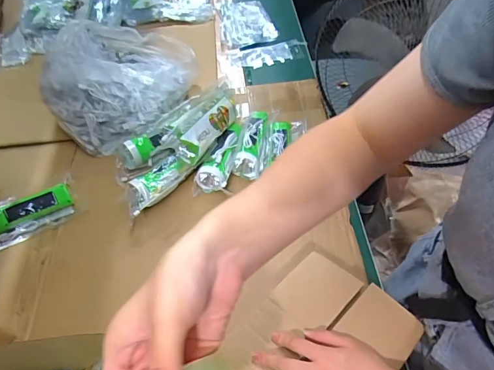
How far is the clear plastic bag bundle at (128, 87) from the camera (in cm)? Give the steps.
Edges: (39, 83), (195, 83)
True span ~ 34.2 cm
Span in the image = 195 - 39 = 156 px
Focal length ~ 380 px
Distance from the camera = focal length * true span / span in the image = 380 * 34.2 / 156 = 83.3 cm
